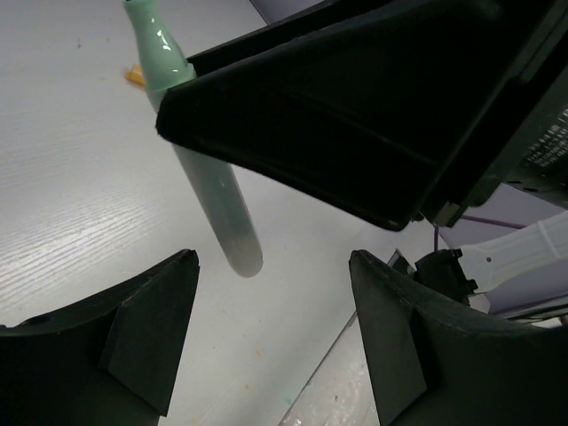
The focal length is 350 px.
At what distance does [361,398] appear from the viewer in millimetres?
455

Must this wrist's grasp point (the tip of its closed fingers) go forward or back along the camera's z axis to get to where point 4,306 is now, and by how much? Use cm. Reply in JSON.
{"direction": "forward", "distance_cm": 12.4}

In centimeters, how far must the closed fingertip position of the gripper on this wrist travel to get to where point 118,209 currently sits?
28.0

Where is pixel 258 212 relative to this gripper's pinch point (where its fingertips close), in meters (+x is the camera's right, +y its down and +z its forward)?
(-0.034, -0.024, 0.345)

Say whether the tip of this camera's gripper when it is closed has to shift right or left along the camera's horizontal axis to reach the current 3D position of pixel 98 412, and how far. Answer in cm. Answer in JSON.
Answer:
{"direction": "left", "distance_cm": 3.6}

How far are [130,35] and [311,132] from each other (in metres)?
0.519

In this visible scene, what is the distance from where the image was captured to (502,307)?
0.785 metres

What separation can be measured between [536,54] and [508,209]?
0.744 m

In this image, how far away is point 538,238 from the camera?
0.421 meters

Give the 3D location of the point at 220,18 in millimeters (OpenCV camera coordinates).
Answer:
(-128, -386, 665)

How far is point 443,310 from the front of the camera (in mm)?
80

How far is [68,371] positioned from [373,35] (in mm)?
97

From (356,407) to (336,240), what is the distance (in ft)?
0.811

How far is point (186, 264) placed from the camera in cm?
13.2

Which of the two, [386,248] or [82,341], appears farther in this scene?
[386,248]

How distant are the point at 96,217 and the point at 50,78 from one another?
17.7cm

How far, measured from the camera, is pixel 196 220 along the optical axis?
0.423 metres

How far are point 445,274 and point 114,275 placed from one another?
0.420m

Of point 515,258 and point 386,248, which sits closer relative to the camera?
point 515,258

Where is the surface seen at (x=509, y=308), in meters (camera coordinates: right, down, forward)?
(0.503, 0.204, 0.773)

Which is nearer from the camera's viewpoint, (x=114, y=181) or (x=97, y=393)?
(x=97, y=393)

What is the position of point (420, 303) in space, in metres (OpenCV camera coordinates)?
(0.033, 0.021, 0.086)

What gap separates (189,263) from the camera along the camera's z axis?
13.5cm

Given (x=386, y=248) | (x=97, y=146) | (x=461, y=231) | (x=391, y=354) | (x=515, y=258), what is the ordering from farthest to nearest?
(x=461, y=231), (x=386, y=248), (x=515, y=258), (x=97, y=146), (x=391, y=354)

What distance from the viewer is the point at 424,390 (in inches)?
2.66

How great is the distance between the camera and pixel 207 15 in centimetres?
64.2

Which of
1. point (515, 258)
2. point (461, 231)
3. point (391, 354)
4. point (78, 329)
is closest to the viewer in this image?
point (78, 329)
